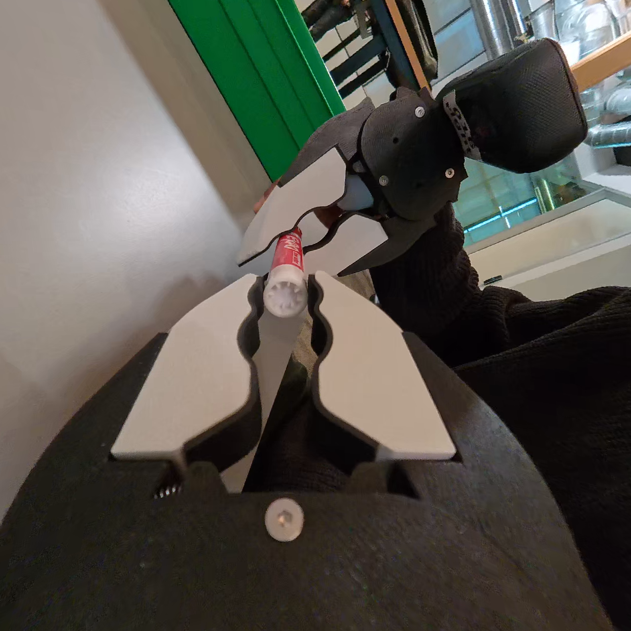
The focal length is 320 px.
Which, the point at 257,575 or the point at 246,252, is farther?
the point at 246,252

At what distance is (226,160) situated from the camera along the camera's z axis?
1.028 ft

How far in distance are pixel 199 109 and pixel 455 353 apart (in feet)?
1.239

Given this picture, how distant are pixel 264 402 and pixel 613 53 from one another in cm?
333.7

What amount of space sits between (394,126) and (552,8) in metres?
5.372

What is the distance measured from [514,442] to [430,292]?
314 millimetres

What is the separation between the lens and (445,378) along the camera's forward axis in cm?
8.4

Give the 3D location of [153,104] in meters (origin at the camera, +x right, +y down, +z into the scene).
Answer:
(-0.129, -0.167, 0.237)

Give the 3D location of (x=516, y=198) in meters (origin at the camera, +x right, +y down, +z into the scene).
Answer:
(2.987, -1.777, 5.039)

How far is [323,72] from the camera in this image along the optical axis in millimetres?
491

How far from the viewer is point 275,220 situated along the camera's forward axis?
0.640ft

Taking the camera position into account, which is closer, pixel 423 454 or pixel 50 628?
pixel 50 628

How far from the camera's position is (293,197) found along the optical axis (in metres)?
0.193

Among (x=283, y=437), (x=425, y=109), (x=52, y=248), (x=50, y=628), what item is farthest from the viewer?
(x=283, y=437)

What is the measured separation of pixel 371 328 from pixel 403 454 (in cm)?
4.0

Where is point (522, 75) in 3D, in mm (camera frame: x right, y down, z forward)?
(73, -85, 117)

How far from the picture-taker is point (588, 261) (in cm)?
276.9

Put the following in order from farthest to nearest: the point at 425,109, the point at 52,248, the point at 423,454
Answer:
the point at 425,109, the point at 52,248, the point at 423,454

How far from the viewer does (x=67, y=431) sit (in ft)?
0.210

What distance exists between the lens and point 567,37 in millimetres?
3430

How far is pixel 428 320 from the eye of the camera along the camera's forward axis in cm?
38.6

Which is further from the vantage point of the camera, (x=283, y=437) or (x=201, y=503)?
(x=283, y=437)

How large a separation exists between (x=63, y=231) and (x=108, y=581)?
155 mm
